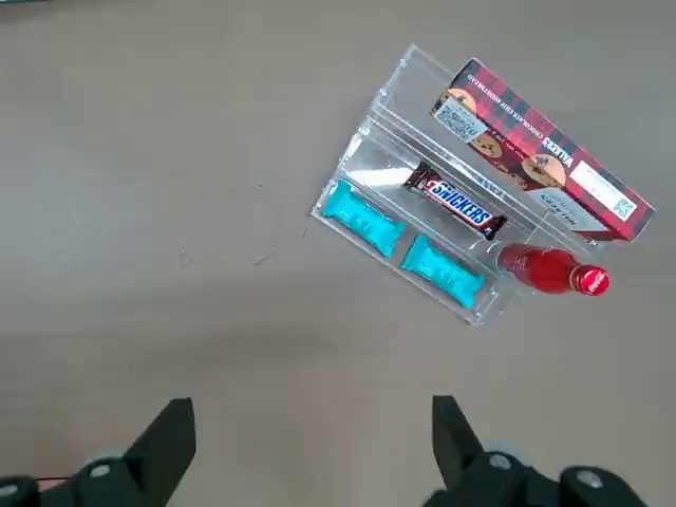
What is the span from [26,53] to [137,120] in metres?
0.193

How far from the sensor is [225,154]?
0.630 m

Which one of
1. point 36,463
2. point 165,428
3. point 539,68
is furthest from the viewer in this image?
point 36,463

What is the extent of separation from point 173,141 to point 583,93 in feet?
2.070

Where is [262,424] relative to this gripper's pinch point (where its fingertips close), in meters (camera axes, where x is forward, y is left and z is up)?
(0.510, 0.117, -0.221)

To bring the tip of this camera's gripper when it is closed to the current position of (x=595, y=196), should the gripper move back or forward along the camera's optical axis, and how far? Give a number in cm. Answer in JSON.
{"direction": "forward", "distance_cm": 24.3}

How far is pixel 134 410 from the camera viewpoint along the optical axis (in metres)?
0.664

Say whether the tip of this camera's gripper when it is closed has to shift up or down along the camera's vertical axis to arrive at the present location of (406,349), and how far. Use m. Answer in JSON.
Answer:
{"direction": "down", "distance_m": 0.095}

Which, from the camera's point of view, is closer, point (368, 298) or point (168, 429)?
point (168, 429)

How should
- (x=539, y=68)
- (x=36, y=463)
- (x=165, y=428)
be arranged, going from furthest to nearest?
1. (x=36, y=463)
2. (x=539, y=68)
3. (x=165, y=428)

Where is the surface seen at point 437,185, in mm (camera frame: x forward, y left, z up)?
(534, -128, 91)

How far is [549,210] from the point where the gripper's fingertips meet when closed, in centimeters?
41.8

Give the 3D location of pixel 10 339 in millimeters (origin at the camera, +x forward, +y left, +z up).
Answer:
(656, 532, -136)

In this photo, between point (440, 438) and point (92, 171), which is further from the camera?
point (92, 171)

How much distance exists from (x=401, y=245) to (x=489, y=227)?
0.142 metres

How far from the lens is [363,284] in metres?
0.645

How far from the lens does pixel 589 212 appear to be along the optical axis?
0.407 m

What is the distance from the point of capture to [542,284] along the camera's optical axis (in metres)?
0.456

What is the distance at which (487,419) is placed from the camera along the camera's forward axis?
66.2 centimetres

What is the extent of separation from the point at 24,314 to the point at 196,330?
0.279 m

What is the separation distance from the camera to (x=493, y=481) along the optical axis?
0.089 m

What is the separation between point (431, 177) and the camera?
0.536 metres

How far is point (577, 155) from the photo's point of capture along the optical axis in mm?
395

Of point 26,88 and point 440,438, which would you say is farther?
point 26,88

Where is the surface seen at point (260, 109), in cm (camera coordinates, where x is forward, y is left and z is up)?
(62.4, 12.1, 22.3)

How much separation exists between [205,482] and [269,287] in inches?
13.63

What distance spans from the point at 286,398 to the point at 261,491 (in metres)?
0.168
